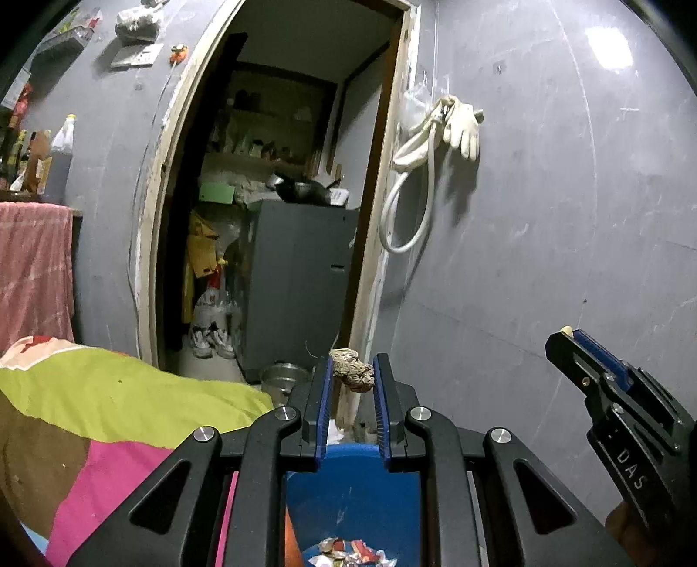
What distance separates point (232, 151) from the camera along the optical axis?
1614mm

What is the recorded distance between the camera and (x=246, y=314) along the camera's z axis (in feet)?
3.529

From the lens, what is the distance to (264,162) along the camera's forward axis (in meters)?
1.748

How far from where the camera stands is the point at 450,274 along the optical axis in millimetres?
731

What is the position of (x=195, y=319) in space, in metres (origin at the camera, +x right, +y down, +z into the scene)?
(-0.940, 0.154, 1.429)

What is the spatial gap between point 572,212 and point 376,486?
656 mm

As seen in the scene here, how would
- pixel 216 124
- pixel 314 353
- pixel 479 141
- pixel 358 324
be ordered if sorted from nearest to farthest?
1. pixel 479 141
2. pixel 358 324
3. pixel 314 353
4. pixel 216 124

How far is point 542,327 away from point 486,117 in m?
0.603

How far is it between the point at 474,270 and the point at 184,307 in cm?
152.1

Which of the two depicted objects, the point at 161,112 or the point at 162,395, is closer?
the point at 162,395

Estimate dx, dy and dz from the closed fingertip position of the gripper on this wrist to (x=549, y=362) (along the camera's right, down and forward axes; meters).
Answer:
(0.421, 0.110, 0.305)

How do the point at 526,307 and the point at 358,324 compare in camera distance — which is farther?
the point at 358,324

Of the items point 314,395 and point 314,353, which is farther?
point 314,353

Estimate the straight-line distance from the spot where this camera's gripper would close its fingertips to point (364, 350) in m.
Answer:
0.808

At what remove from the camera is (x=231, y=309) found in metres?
1.475

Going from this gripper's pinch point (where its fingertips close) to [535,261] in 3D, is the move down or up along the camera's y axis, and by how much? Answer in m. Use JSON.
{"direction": "up", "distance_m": 0.108}

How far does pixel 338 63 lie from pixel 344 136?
2.191ft

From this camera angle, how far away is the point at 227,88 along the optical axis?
1443 mm

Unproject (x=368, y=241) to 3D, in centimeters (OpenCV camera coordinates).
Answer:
(6.1, -17.3, 87.7)

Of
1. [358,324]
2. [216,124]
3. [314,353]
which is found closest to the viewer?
[358,324]

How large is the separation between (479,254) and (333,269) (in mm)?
709

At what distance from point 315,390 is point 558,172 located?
65.4cm

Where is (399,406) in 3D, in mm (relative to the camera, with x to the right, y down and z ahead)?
(17, 38, 83)

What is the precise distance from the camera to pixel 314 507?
0.352m

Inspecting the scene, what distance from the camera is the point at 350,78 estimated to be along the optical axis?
5.190 ft

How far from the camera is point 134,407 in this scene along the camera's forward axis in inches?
8.14

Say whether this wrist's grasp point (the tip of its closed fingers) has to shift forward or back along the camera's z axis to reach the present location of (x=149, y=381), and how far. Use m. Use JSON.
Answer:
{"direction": "forward", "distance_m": 0.131}
